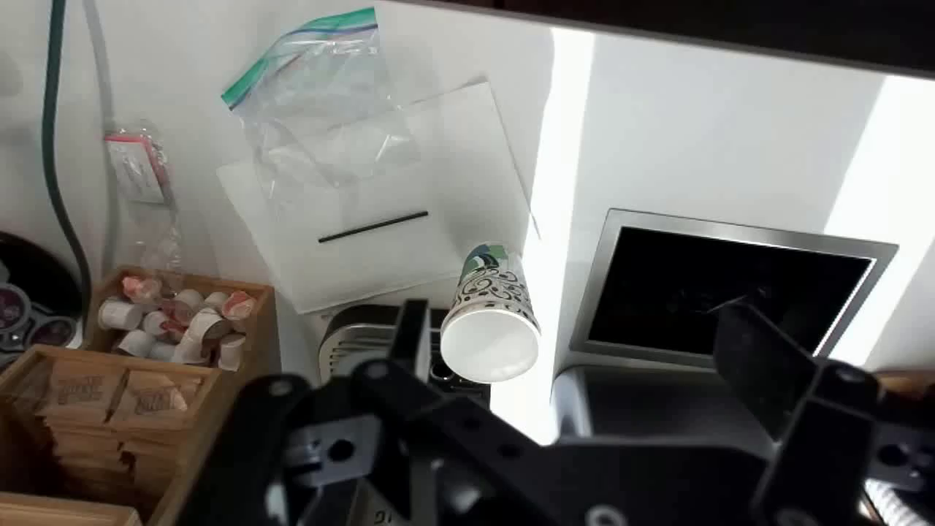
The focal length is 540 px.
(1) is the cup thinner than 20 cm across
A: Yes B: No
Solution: A: Yes
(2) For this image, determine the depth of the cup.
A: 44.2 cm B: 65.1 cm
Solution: A: 44.2 cm
